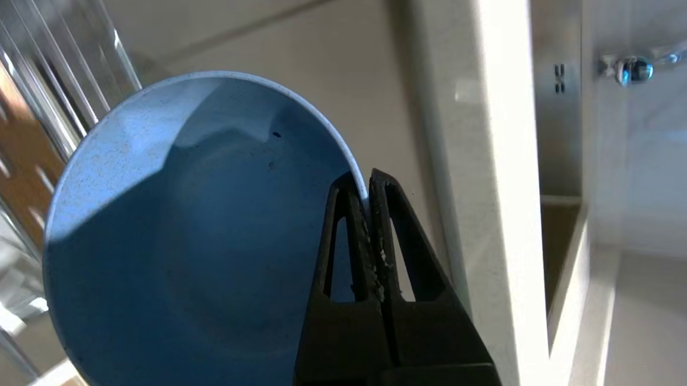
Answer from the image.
Q: Of point (562, 83) and point (187, 248), which has the smaller depth?
A: Point (187, 248).
Q: Which is more close to camera, point (396, 150) or point (573, 86)?
A: Point (396, 150).
Q: camera to the pale blue bowl @ (197, 241) distance pls
Don't use digits.
A: One hundred eighty-five millimetres.
Q: For this image, determine the depth of point (221, 272). Don't use digits.
A: One hundred eighty-five millimetres.
Q: Is point (181, 267) less than 110 millimetres out from the lens?
A: No.
Q: how far away is point (396, 150) from point (573, 86)
Don't use digits.
A: Four hundred forty-seven millimetres.
